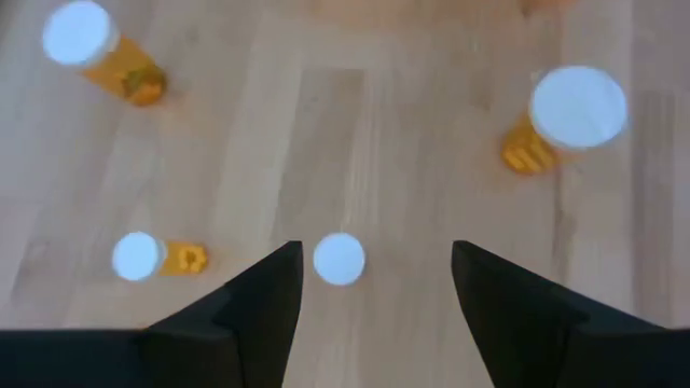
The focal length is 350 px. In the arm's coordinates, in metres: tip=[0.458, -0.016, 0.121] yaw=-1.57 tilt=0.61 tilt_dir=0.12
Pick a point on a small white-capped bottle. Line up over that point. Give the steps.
Small white-capped bottle: at (339, 259)
Where the gripper would land: (379, 273)
Offset right in the picture: about -0.020 m
Offset up in the picture: about 0.005 m
Picture right, in the arm's axes = (cos(yaw), sin(yaw)) = (cos(-1.57), sin(-1.57)) = (0.001, -1.000)
Picture up, in the arm's axes = (-sin(yaw), cos(yaw)) = (1.000, 0.001)
Move = offset right * picture right + offset up * picture up = -0.020 * (0.001, -1.000) + 0.005 * (1.000, 0.001) = (0.005, 0.020) m
New position = tip + move = (0.458, -0.016) + (0.005, 0.020) = (0.463, 0.004) m
Length of the move = sqrt(0.005^2 + 0.020^2) = 0.021 m
Lined up to begin with (within 0.02 m)? 0.021 >= 0.02, so no
